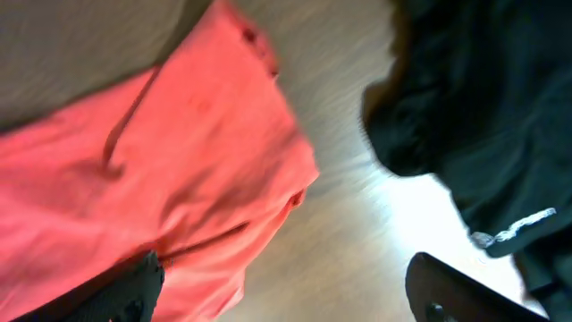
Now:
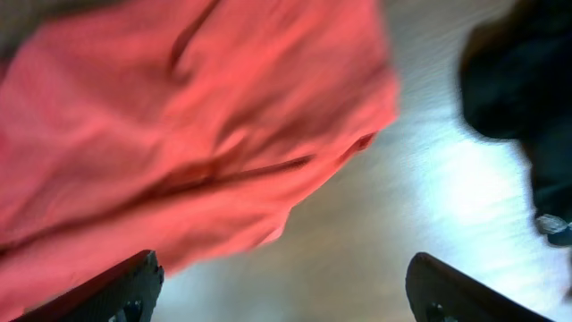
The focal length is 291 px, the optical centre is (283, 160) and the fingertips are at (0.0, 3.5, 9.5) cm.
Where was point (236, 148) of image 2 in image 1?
[179, 224]
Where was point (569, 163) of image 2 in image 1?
[474, 186]
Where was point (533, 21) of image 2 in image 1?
[409, 78]
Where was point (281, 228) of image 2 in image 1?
[241, 290]
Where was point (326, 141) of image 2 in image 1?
[259, 205]
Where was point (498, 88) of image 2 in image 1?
[397, 135]
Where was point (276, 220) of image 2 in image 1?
[232, 284]
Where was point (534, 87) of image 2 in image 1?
[426, 129]
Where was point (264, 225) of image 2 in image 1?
[222, 292]
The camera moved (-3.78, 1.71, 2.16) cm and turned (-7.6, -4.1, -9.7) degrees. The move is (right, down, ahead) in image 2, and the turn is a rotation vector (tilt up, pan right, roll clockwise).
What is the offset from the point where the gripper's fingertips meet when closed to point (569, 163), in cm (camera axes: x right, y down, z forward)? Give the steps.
In image 1: (474, 186)
Lens distortion: small
Corrected for the turn = (474, 186) rotated by (7.6, 4.1, 9.7) degrees = (499, 183)
Shift in x = 499 - 569 = -70 px
Pixels from centre = 499 - 283 = 216 px
Depth = (focal length * move right - pixels from centre * move ahead) / shift = (291 * (-3.78) - 216 * 2.16) / (-70) = (-1099.98 - 466.56) / (-70) = -1566.54 / (-70) = 22.4 cm
Right of the camera ≈ 22.3 cm
Down from the camera ≈ 0.2 cm
Offset = (right, down, depth) - fingertips = (22.3, 0.2, 22.4) - (0.0, 3.5, 9.5) = (22.3, -3.3, 12.9) cm
Between the fingers? no
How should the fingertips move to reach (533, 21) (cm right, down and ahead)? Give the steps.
In image 1: (409, 78)
Lens distortion: small
Corrected for the turn = (409, 78) rotated by (7.6, 4.1, 9.7) degrees = (457, 57)
Shift in x = 457 - 533 = -76 px
Pixels from centre = 457 - 283 = 174 px
Depth = (focal length * move right - pixels from centre * move ahead) / shift = (291 * (-3.78) - 174 * 2.16) / (-76) = (-1099.98 - 375.84) / (-76) = -1475.82 / (-76) = 19.4 cm
Right of the camera ≈ 16.8 cm
Down from the camera ≈ -9.4 cm
Offset = (right, down, depth) - fingertips = (16.8, -9.4, 19.4) - (0.0, 3.5, 9.5) = (16.8, -12.9, 9.9) cm
Between the fingers? no
